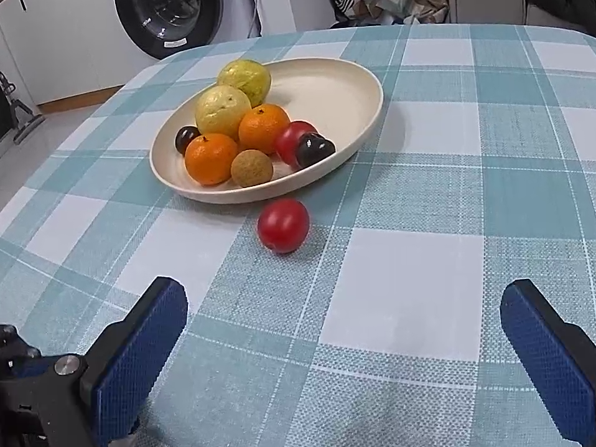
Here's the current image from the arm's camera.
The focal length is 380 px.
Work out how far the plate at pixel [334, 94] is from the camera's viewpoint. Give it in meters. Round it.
0.34 m.
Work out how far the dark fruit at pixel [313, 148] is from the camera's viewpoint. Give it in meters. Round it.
0.24 m.
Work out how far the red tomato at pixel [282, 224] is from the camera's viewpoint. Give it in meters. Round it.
0.21 m.
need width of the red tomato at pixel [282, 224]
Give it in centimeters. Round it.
3 cm.
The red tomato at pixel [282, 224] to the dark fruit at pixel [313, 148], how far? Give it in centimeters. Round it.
6 cm.
